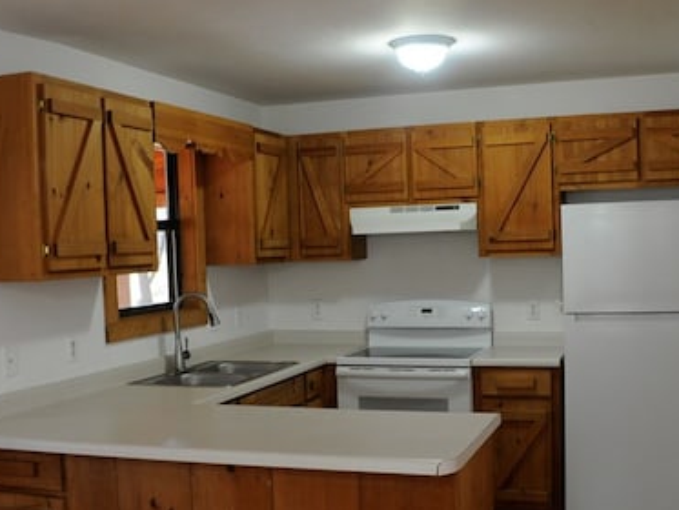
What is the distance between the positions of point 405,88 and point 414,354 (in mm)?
1565

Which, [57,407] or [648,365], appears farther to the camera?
[648,365]

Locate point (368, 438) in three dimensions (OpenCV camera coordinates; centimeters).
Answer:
(9, 59, 287)

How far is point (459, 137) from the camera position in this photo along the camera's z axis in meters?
5.16

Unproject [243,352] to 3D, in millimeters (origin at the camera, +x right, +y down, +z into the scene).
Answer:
(-579, 586, 5385)

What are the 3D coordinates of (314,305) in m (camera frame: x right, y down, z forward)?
(-0.17, 0.33, 5.84)

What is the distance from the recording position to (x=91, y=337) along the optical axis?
13.2 feet

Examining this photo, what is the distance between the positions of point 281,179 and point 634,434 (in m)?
2.46

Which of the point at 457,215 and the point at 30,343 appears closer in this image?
the point at 30,343

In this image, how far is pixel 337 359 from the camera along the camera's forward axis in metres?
5.06

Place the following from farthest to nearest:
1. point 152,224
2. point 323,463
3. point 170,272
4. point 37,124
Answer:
1. point 170,272
2. point 152,224
3. point 37,124
4. point 323,463

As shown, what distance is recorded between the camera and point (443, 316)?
217 inches

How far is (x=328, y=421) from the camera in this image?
3.14 meters

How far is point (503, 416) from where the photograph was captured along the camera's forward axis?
4.77m

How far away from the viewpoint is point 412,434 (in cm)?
289

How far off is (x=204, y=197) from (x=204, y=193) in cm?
2

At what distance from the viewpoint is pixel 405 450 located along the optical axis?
8.79 ft

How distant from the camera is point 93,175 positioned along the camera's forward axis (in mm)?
3513

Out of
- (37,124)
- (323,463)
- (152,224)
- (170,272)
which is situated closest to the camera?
(323,463)

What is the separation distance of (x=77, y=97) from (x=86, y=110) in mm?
61

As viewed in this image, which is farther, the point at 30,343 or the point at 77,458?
the point at 30,343

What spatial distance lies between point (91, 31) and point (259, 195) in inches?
61.7

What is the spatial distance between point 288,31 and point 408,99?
6.02 ft
